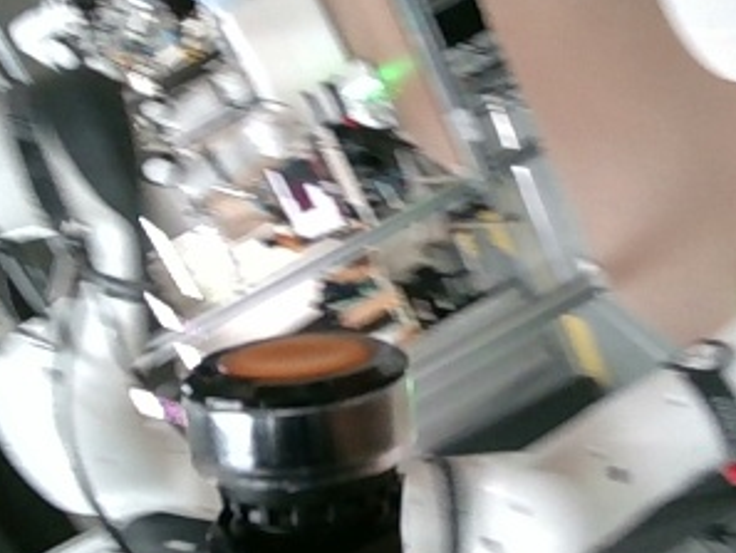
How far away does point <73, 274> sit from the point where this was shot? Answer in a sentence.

From the lens, point <73, 274> is about 55.2 cm away.

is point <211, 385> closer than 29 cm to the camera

yes

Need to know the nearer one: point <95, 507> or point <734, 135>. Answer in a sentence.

Of point <95, 507> and point <734, 135>, the lower depth value goes to point <95, 507>.

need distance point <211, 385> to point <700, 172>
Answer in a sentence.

The straight-line distance between point <211, 385> and point <700, 172> is 97.1 cm.

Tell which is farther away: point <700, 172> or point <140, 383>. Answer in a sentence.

Comparing point <700, 172> with point <140, 383>, the object at greater depth is point <700, 172>.

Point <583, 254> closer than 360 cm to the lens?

yes

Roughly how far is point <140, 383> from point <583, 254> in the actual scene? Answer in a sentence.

The vector from point <140, 383> to point <583, 254> has a length of 116.8 cm.

